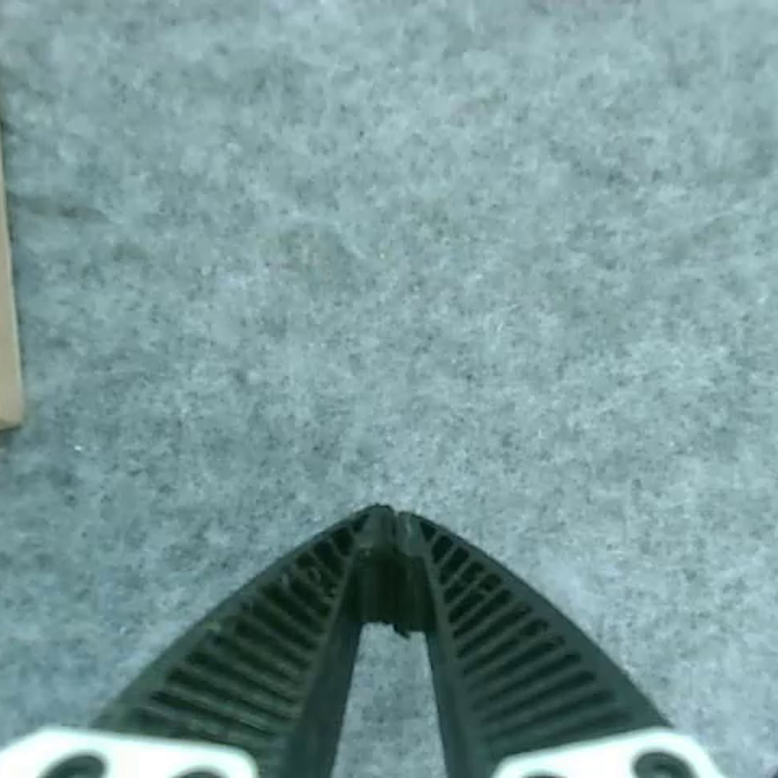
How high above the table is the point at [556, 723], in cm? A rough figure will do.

5cm

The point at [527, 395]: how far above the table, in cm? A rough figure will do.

0cm

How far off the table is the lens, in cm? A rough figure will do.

14cm

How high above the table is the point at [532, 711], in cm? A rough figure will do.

5cm

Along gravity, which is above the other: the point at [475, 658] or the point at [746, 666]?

the point at [475, 658]

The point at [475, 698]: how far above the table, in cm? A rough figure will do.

5cm

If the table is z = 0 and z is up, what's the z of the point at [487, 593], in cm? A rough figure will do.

3cm

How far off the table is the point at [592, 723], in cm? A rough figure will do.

5cm

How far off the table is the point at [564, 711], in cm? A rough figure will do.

5cm

